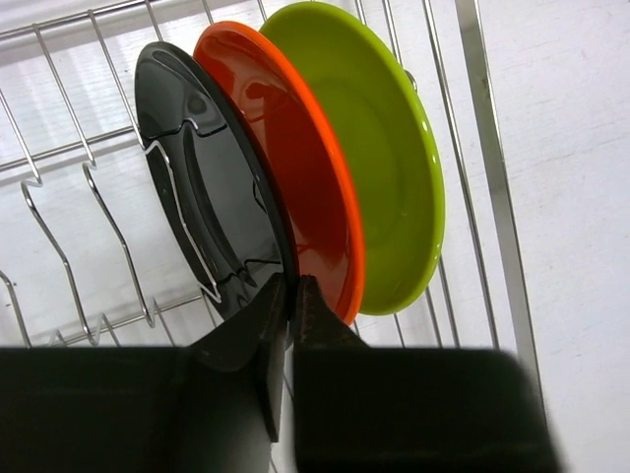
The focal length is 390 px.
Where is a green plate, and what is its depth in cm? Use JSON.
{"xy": [364, 91], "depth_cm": 14.8}
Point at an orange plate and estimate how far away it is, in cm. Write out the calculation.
Location: (291, 128)
Opposite edges: (228, 21), (362, 295)
Size in the image = √((362 − 228)² + (295 − 21)²) = 305 px
True size ≈ 11.5 cm
Distance from the camera = focal length × true size / size in the image = 390 × 11.5 / 305 = 14.7 cm
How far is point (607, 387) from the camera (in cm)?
36.9
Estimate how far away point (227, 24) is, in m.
0.15
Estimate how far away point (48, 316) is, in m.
0.26
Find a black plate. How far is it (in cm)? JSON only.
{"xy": [234, 219], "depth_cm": 17.5}
